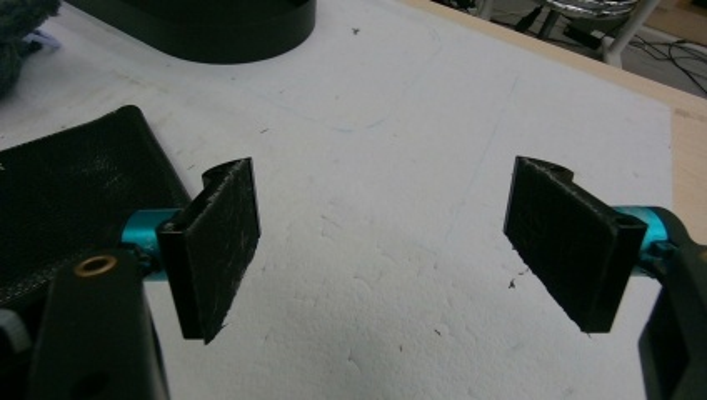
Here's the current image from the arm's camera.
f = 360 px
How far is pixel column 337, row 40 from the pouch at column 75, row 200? roughly 22.7 cm
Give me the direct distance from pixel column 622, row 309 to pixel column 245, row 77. roughly 27.4 cm
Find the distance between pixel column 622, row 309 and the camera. roughly 18.4 cm
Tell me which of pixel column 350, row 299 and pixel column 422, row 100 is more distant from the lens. pixel column 422, row 100
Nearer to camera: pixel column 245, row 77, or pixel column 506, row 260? pixel column 506, row 260
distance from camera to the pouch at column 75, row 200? roughly 18.1 cm
